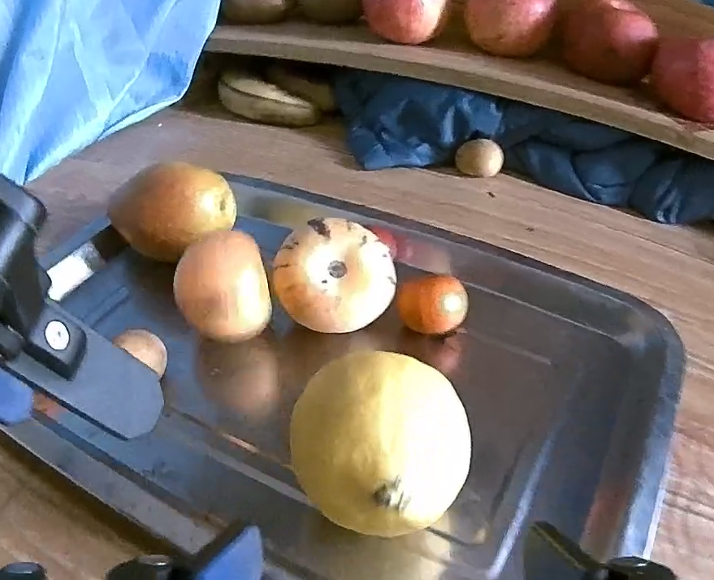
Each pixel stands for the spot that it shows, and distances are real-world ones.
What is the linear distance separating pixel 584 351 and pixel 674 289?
3.51 inches

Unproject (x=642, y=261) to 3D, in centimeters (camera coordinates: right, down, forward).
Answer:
(16.3, -2.1, 32.4)

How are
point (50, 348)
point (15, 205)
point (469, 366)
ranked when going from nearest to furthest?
point (15, 205) → point (50, 348) → point (469, 366)

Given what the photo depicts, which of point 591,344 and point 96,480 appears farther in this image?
point 591,344

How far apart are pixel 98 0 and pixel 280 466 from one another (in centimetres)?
39.5

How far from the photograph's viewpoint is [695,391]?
24.0cm

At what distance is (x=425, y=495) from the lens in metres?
0.159

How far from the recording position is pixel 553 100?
35.6cm

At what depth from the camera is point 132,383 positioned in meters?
0.143

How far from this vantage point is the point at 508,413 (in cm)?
23.1

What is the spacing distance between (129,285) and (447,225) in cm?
17.7

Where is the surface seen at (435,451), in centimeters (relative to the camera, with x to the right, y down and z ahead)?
(2.2, 4.4, 16.2)

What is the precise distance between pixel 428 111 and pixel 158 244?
0.663ft

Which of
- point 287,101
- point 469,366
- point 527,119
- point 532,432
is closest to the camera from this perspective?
point 532,432

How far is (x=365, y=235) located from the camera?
0.252m

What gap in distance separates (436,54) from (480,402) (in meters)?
0.266

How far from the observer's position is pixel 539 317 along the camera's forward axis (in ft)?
0.911

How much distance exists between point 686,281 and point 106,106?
1.383 feet

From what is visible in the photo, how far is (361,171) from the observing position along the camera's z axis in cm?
39.6

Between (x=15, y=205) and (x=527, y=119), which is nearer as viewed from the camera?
(x=15, y=205)

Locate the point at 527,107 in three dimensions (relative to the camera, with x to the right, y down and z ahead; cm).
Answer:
(10.8, -12.2, 37.4)

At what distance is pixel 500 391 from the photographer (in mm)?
241

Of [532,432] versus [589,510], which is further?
[532,432]
